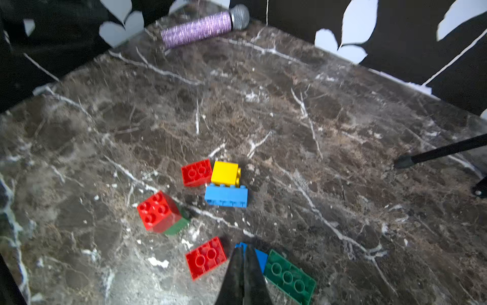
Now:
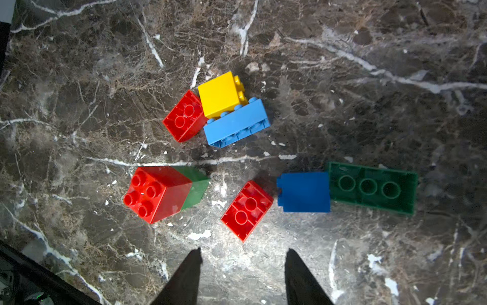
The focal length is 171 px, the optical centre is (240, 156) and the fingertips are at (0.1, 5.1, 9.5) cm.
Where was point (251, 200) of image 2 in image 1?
[213, 251]
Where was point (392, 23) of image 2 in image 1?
[329, 188]
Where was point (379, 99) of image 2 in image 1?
[311, 226]
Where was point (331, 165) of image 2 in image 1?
[271, 252]
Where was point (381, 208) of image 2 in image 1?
[291, 297]
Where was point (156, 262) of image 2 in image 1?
[106, 269]
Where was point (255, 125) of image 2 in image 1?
[237, 202]
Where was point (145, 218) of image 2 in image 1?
[146, 226]
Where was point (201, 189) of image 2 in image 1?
[180, 226]
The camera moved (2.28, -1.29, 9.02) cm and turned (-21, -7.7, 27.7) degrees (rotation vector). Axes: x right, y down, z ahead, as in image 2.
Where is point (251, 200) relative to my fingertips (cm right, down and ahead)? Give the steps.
Same point in image 1: (213, 251)
Lens distortion: small, but non-square pixels can throw off triangulation
Depth ≈ 17.3 cm
Right of the camera ≈ 1.1 cm
Down from the camera ≈ 4.1 cm
From the fingertips = (right, down, depth) − fingertips = (1.1, 4.1, 17.3) − (0.1, 5.1, 9.5) = (1.0, -1.0, 7.8) cm
Between the fingers? no
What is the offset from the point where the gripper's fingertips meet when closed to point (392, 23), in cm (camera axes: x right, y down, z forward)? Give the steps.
Same point in image 1: (329, 188)
Lens distortion: small, but non-square pixels can throw off triangulation
Depth ≈ 16.2 cm
Right of the camera ≈ 14.4 cm
Down from the camera ≈ -11.8 cm
From the fingertips = (right, down, depth) − fingertips = (14.4, -11.8, 16.2) − (0.1, 5.1, 9.5) = (14.3, -16.9, 6.7) cm
Between the fingers? no
